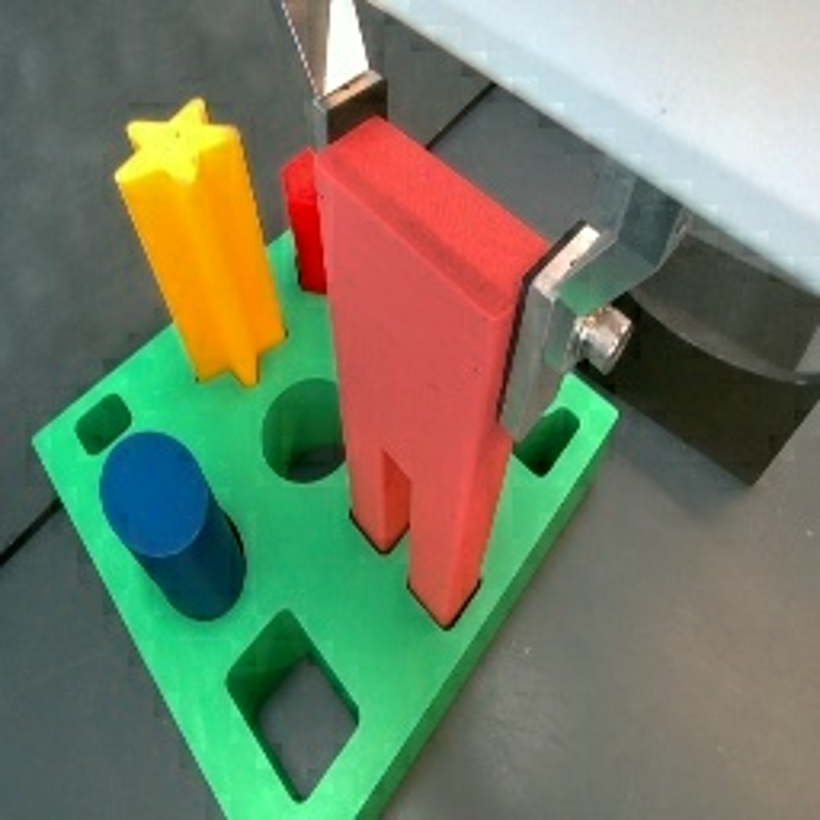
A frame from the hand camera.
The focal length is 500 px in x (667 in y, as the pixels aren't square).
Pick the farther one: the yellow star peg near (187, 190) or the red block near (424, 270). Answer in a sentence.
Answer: Between the yellow star peg near (187, 190) and the red block near (424, 270), the object deeper in the scene is the yellow star peg.
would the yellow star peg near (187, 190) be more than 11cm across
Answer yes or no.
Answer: No.
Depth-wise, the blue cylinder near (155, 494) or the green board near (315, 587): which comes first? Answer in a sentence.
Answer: Looking at the blue cylinder near (155, 494) and the green board near (315, 587), what sits nearer the lens is the blue cylinder.
